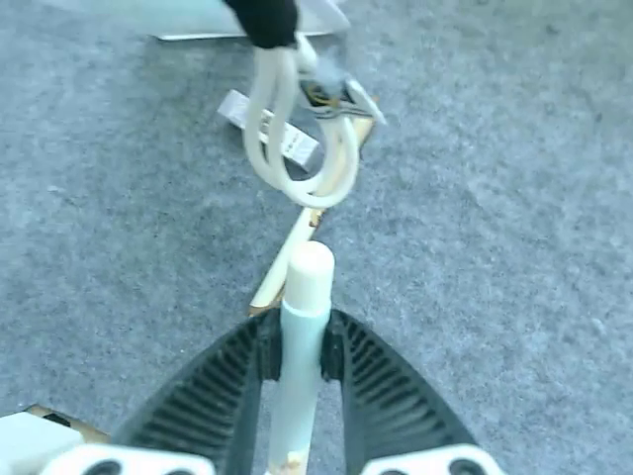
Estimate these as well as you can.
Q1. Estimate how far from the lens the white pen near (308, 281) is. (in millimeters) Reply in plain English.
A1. Seen from the camera, the white pen near (308, 281) lies at a depth of 115 millimeters.

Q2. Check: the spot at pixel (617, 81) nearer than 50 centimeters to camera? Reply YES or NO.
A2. YES

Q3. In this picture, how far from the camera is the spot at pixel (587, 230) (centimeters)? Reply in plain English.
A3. The spot at pixel (587, 230) has a depth from the camera of 22.0 centimeters.

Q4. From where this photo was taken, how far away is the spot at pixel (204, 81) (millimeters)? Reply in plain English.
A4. The camera sees the spot at pixel (204, 81) at a depth of 269 millimeters.

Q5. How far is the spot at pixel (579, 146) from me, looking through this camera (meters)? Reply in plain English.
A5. Relative to the camera, the spot at pixel (579, 146) sits at a depth of 0.227 meters.

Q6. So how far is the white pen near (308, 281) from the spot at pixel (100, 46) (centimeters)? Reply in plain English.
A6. From the white pen near (308, 281) to the spot at pixel (100, 46) it is 25.8 centimeters.

